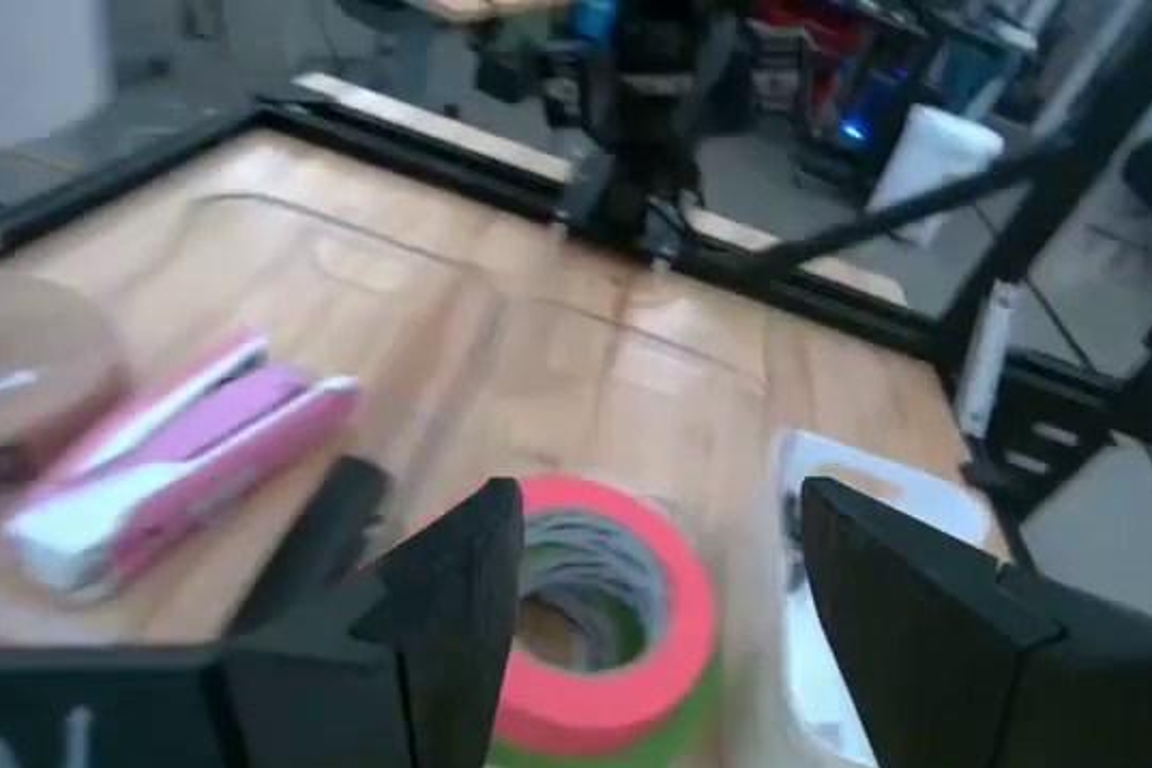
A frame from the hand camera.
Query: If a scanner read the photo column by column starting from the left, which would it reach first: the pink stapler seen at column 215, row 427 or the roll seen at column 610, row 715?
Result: the pink stapler
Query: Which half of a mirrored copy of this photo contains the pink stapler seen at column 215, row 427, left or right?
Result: right
